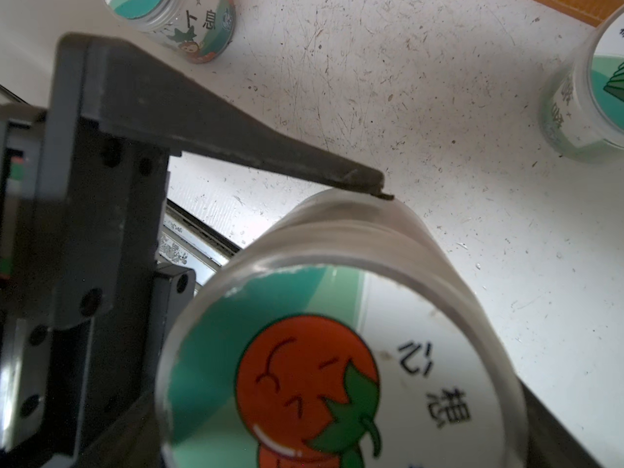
[INFO] range to the tomato-lidded seed container @ x=324, y=406: 0.06 m
[INFO] direct distance the spot at x=622, y=293–the tomato-lidded seed container @ x=324, y=406: 0.31 m
[INFO] distance from camera to the spot at x=455, y=194: 0.28 m
[INFO] depth of the spot at x=81, y=324: 0.11 m
[INFO] the spot at x=98, y=142 or the spot at x=502, y=271 in front: The spot at x=98, y=142
[INFO] true distance the spot at x=533, y=199 to the spot at x=98, y=142: 0.30 m
[INFO] the spot at x=283, y=399 distance to camera: 0.06 m
